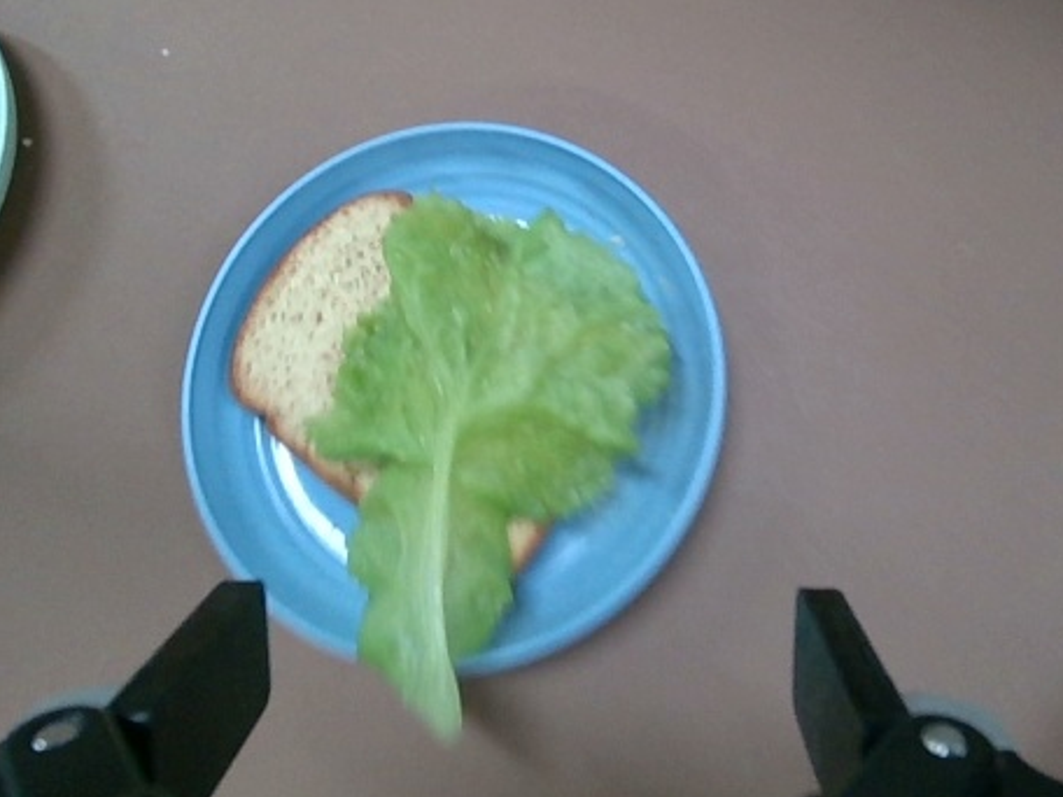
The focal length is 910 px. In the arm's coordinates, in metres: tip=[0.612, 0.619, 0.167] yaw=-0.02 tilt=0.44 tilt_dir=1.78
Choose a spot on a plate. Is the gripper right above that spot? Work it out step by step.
Plate: at (665, 485)
Spot straight below the gripper: (609, 592)
Offset right in the picture ≈ 0.019 m
Offset up in the picture ≈ 0.035 m
Picture right, in the arm's axes = (cos(yaw), sin(yaw)) = (cos(-0.02), sin(-0.02)) = (1.000, -0.020)
Picture up, in the arm's axes = (-sin(yaw), cos(yaw)) = (0.020, 1.000)
Move = offset right · picture right + offset up · picture up = 0.019 · (1.000, -0.020) + 0.035 · (0.020, 1.000) = (0.020, 0.035) m
New position = tip + move = (0.612, 0.619) + (0.020, 0.035) = (0.632, 0.654) m
Distance to move = √(0.020² + 0.035²) = 0.040 m
Lined up (within 0.02 m)? 0.040 ≥ 0.02, so no
